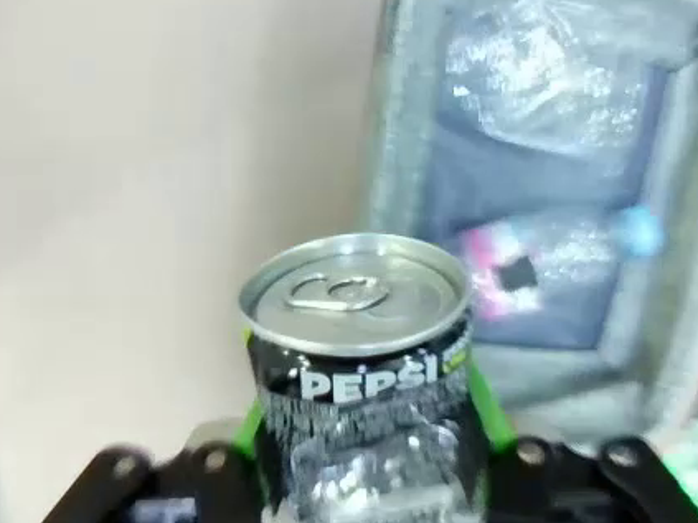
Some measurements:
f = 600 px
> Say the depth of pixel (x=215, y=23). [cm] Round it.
33 cm
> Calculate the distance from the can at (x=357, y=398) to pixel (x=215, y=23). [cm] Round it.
29 cm
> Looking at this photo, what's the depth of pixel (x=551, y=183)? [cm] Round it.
37 cm
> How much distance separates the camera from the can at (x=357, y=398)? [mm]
114 mm
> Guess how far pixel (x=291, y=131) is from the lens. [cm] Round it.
36 cm
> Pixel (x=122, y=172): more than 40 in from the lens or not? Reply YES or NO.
NO
